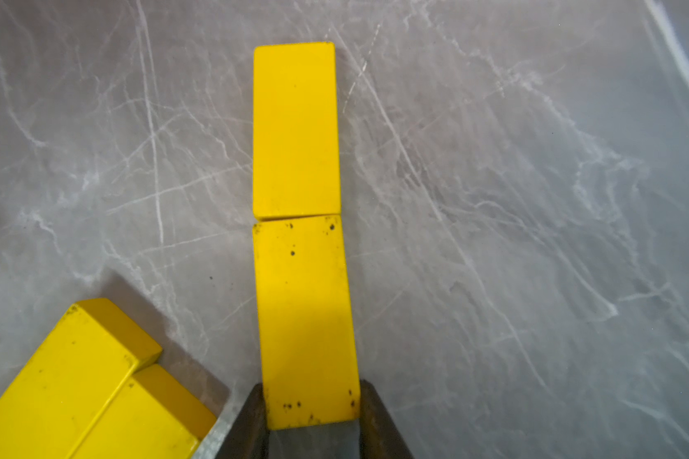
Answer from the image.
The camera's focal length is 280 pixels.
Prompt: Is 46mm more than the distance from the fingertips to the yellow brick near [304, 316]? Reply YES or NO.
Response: YES

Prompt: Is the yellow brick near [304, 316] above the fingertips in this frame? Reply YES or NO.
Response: YES

